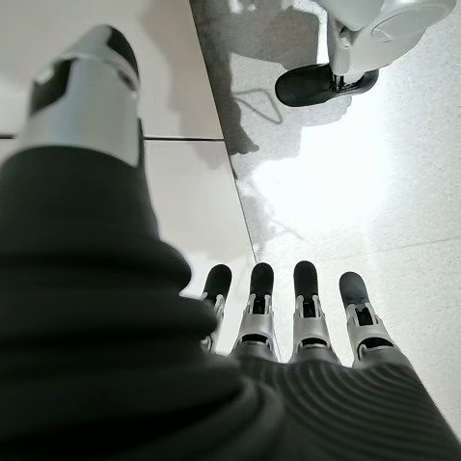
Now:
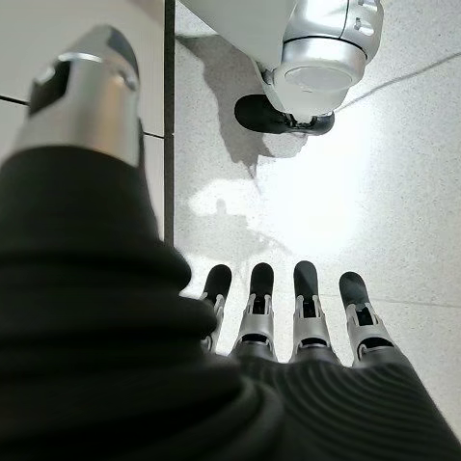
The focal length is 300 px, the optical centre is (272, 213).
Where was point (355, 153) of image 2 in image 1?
[405, 98]
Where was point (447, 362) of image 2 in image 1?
out of view
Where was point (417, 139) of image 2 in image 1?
out of view
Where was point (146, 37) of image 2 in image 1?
[186, 43]
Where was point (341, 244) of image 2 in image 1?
[412, 193]
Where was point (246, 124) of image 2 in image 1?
[288, 102]
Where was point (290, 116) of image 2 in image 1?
[340, 79]
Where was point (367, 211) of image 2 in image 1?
[431, 153]
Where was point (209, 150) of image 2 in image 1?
[259, 139]
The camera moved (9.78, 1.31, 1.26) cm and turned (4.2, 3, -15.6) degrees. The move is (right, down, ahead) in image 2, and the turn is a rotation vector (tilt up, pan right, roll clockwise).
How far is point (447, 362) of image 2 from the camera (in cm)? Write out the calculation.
Same point in image 1: out of view, so can't triangulate
Depth by eye ≈ 61.1 cm
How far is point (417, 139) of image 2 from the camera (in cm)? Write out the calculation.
Same point in image 1: out of view, so can't triangulate
Depth by eye ≈ 56.4 cm
